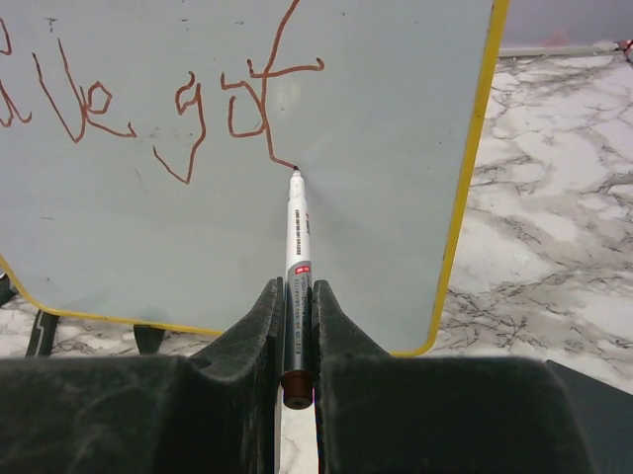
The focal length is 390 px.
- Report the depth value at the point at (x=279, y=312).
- 11.1 cm
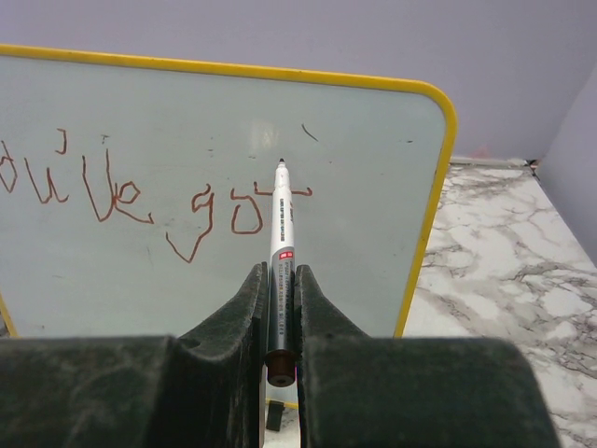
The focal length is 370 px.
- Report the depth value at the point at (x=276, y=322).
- 11.4 cm
